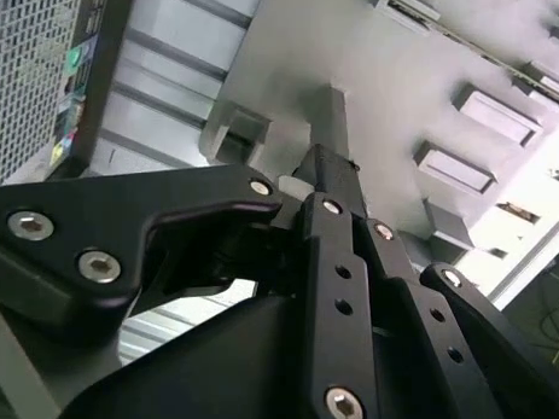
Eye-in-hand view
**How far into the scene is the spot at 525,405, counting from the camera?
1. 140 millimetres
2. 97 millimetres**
2. 97 millimetres

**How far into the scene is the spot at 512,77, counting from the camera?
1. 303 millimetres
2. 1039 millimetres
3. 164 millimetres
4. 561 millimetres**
1. 303 millimetres

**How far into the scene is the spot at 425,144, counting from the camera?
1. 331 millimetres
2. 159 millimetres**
1. 331 millimetres

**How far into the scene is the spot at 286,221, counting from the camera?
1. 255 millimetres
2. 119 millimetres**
2. 119 millimetres

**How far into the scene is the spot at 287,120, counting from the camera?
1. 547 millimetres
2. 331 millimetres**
2. 331 millimetres

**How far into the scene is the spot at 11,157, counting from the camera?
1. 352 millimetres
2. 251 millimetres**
2. 251 millimetres

